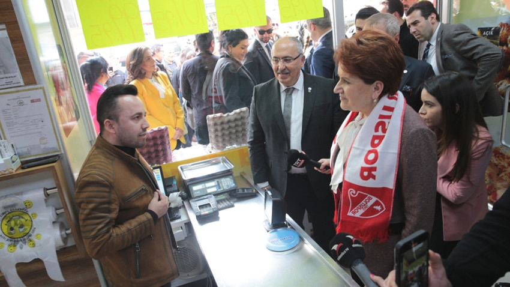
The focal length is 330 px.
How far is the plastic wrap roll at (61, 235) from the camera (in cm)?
174.6
